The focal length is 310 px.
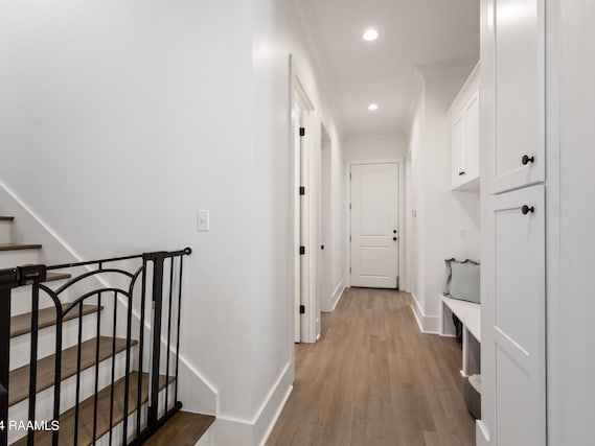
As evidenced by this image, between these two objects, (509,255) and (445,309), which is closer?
(509,255)

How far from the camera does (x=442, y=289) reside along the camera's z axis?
3.40 metres

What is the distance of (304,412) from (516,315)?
1.39 metres

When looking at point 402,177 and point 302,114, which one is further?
point 402,177

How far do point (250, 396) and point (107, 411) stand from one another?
2.13 ft

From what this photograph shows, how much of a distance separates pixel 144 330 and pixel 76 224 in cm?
79

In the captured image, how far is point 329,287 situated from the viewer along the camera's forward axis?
4.25 m

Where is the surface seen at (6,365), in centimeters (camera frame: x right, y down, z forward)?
(-83, 41, 88)

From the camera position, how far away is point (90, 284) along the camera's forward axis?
187 cm

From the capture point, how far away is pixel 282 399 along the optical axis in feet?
6.56

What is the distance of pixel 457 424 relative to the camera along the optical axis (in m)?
1.80

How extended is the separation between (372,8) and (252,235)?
7.21 feet

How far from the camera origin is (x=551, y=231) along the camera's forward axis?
951 millimetres

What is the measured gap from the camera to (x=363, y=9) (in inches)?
98.2

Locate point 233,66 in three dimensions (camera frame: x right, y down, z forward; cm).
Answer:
(-33, -80, 157)

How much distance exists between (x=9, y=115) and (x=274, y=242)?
196 cm

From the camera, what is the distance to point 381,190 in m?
5.67

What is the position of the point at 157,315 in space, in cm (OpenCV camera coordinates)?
(-69, 46, 153)

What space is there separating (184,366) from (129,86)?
5.27 ft

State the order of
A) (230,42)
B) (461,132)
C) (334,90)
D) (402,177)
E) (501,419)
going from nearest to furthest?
(501,419) → (230,42) → (461,132) → (334,90) → (402,177)

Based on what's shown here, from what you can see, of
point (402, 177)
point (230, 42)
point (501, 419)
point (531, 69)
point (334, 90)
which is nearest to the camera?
point (531, 69)

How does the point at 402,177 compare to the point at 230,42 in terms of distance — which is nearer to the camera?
the point at 230,42

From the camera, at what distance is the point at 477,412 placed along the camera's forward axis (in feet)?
5.90
